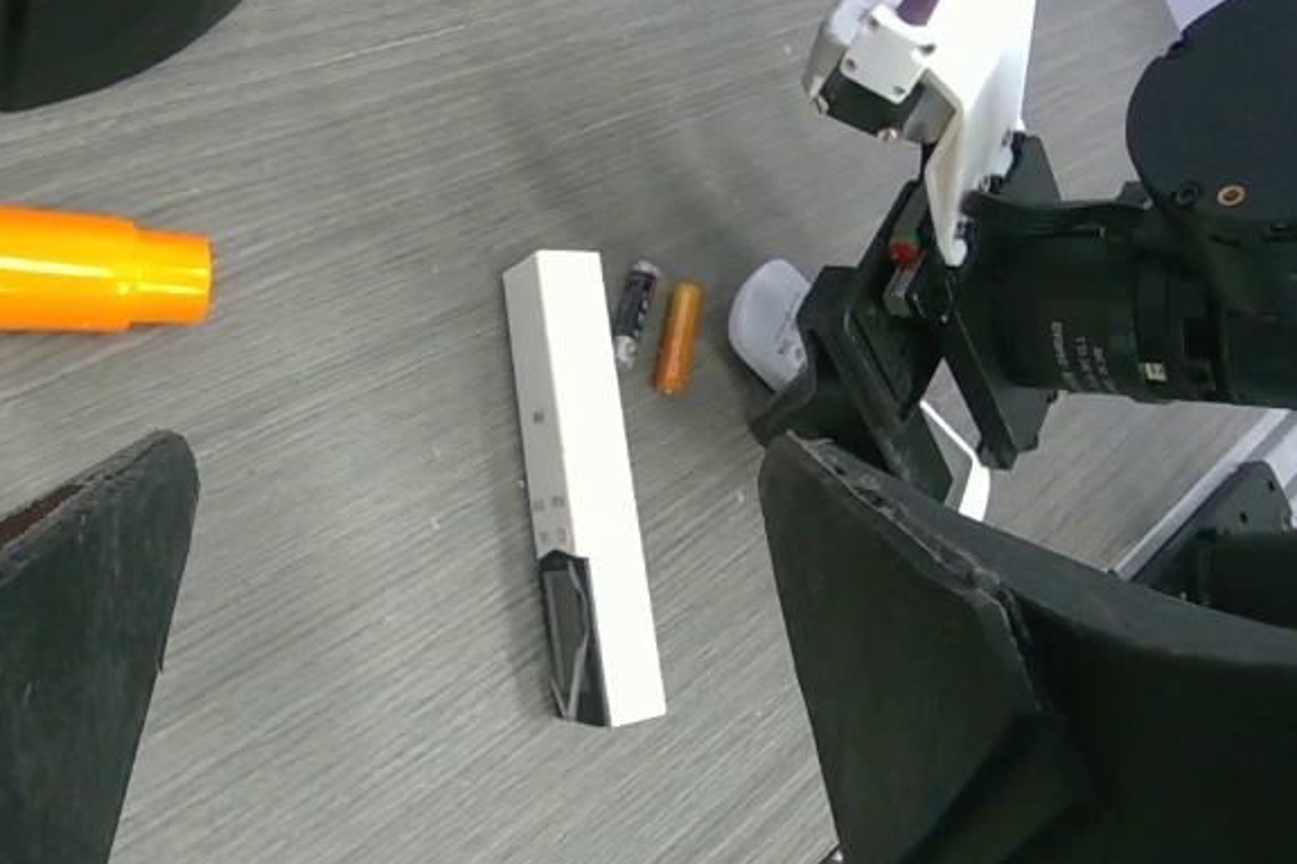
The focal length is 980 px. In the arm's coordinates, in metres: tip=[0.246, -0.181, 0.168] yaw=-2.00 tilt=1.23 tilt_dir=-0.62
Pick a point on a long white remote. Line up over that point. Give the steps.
Long white remote: at (583, 483)
Going straight down, the gripper lands at: (248, 551)
Gap right in the picture ≈ 0.096 m
Gap up in the picture ≈ 0.023 m
Picture right, in the arm's axes = (cos(yaw), sin(yaw)) = (cos(-2.00), sin(-2.00)) = (-0.416, -0.909)
Picture up, in the arm's axes = (-sin(yaw), cos(yaw)) = (0.909, -0.416)
Move = gap right × picture right + gap up × picture up = 0.096 × (-0.416, -0.909) + 0.023 × (0.909, -0.416) = (-0.019, -0.097) m
Target = tip + move = (0.246, -0.181) + (-0.019, -0.097) = (0.227, -0.278) m
Distance to move = √((-0.019)² + (-0.097)²) = 0.099 m
Already lined up (within 0.02 m)? 0.099 ≥ 0.02, so no
